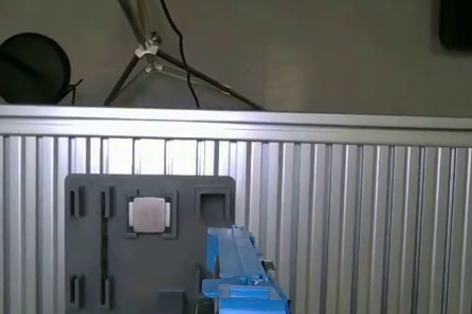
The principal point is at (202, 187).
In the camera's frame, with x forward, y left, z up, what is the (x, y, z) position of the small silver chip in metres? (0.497, 0.064, -0.031)
